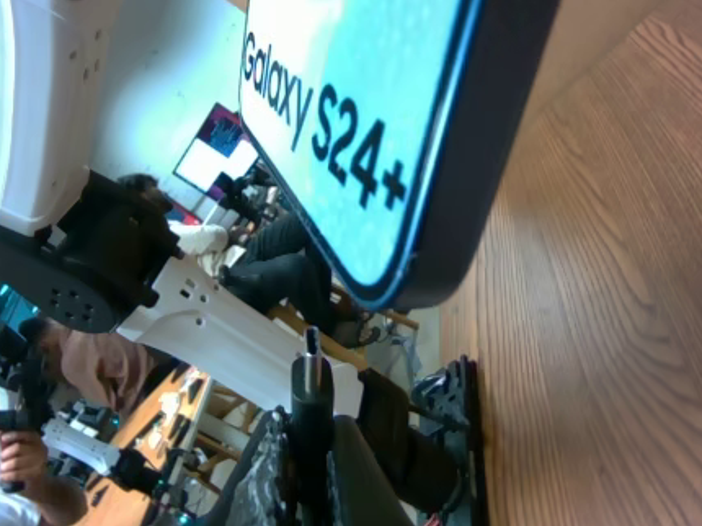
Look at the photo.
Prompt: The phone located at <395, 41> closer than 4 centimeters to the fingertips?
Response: nope

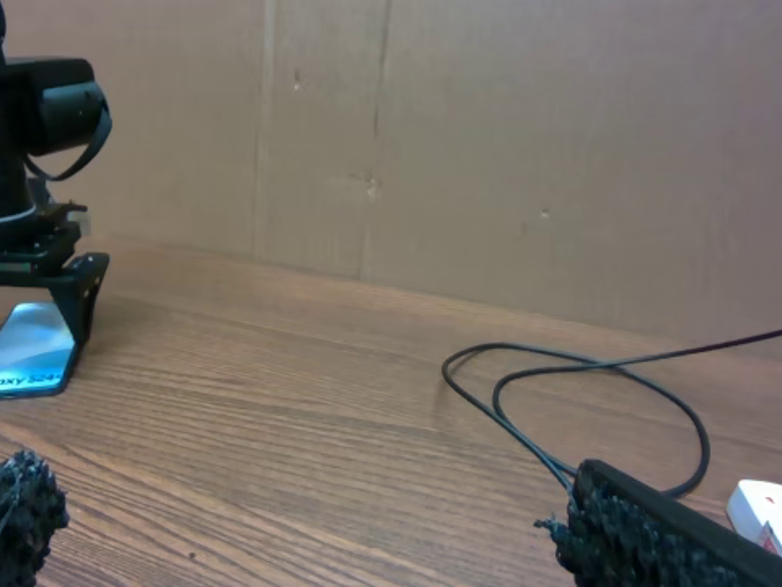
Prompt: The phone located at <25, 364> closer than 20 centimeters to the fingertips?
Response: nope

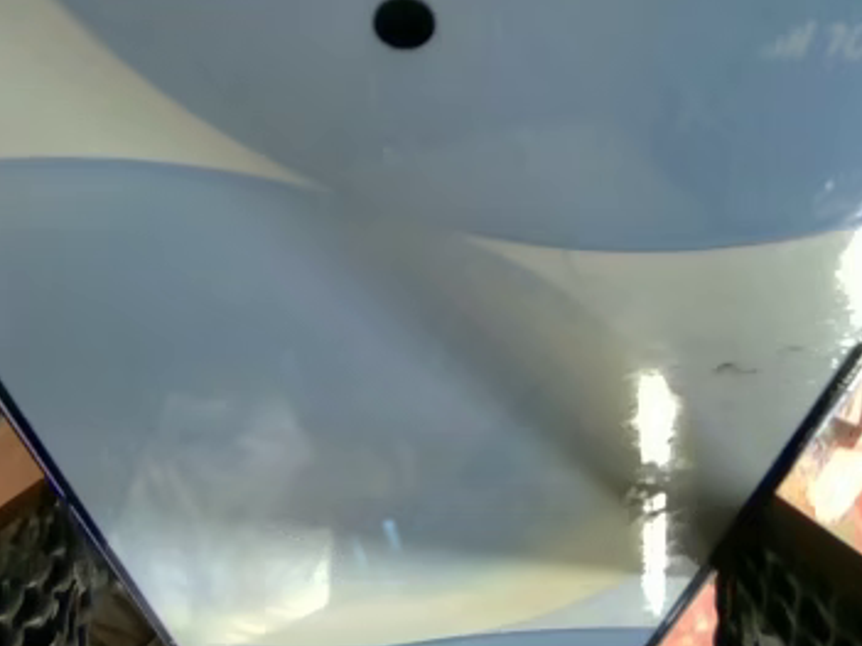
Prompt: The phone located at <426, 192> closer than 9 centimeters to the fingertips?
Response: yep

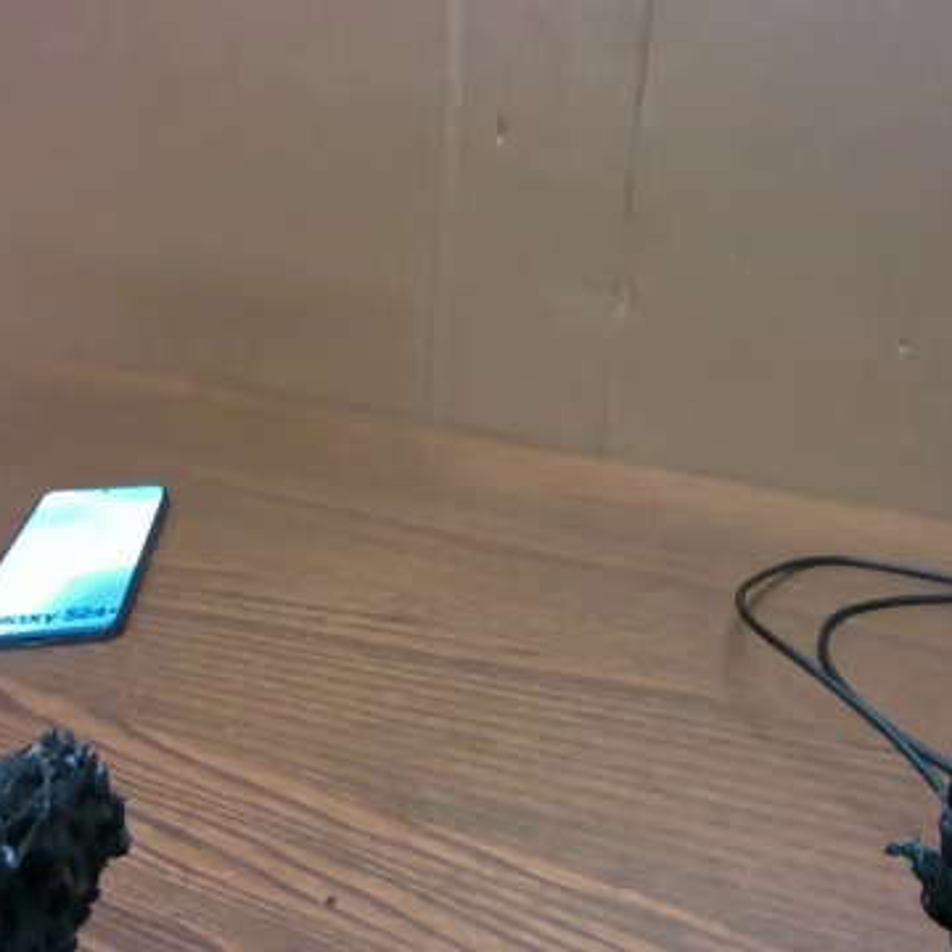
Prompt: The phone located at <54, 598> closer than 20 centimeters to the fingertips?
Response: nope

